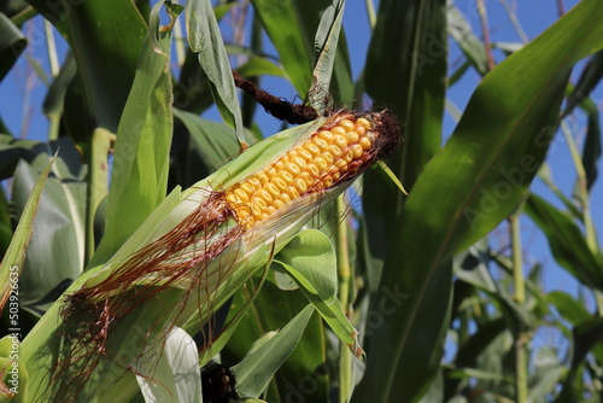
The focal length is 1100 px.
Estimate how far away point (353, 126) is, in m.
0.84
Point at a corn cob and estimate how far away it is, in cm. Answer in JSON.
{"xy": [309, 167], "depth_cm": 80.6}
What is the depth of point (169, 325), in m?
0.77
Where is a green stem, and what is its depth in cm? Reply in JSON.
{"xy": [97, 182], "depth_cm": 107.1}
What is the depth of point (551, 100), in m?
1.04
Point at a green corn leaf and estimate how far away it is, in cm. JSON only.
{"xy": [318, 280], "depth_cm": 82.1}
